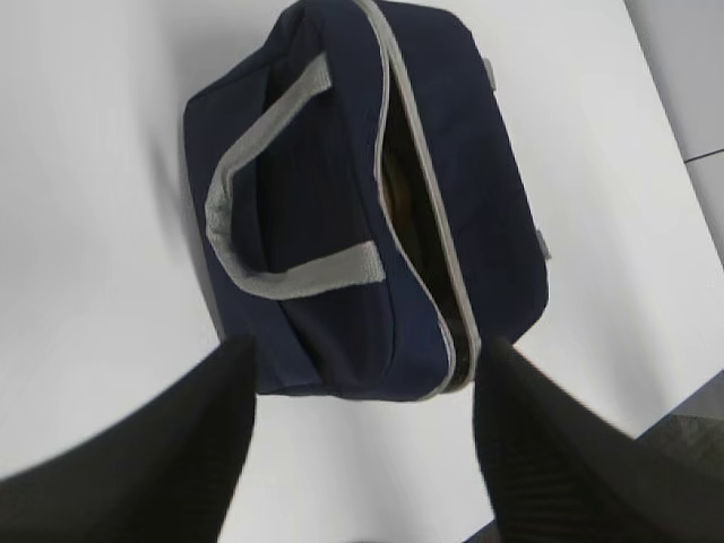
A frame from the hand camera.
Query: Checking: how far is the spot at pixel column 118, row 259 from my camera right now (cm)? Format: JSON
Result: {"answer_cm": 41.9}
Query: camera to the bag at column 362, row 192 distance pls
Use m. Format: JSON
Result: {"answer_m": 0.259}
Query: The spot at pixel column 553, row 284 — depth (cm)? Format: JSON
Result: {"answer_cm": 61.7}
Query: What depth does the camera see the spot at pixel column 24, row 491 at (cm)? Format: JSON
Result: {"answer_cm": 6.5}
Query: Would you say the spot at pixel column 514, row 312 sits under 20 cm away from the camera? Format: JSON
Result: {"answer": false}
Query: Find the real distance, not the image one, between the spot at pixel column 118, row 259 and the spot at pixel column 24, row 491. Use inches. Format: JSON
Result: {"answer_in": 15.1}
